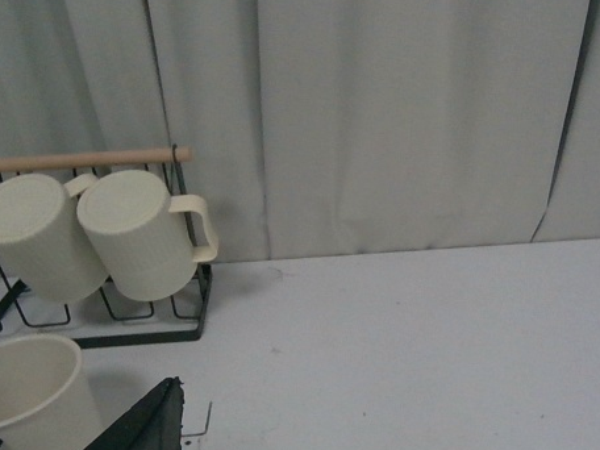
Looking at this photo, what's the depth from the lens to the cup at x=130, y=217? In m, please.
About 0.426m.
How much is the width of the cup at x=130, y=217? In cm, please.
About 10.0cm.
